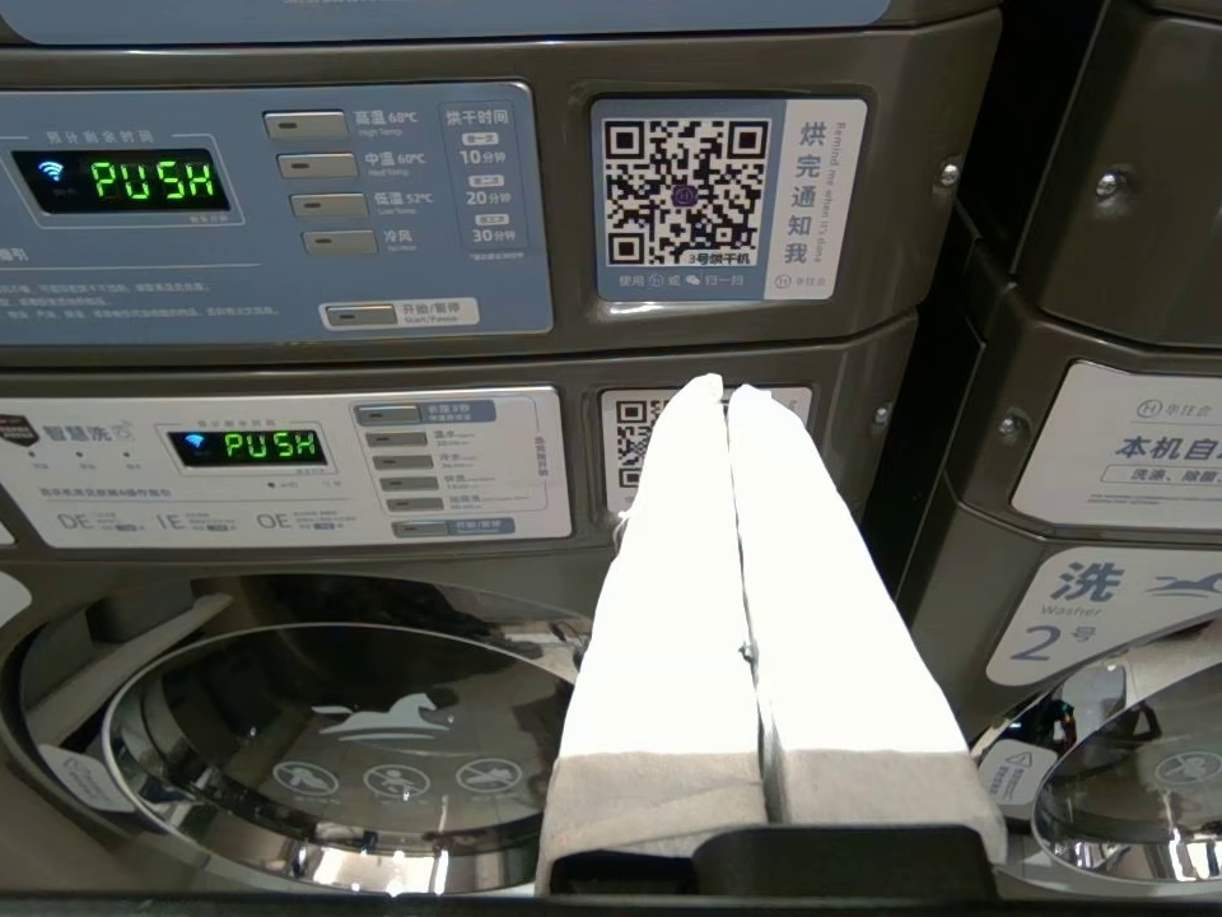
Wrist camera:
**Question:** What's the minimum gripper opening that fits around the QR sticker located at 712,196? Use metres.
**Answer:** Approximately 0.099 m

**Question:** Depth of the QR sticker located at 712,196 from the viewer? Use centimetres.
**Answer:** Approximately 32.1 cm

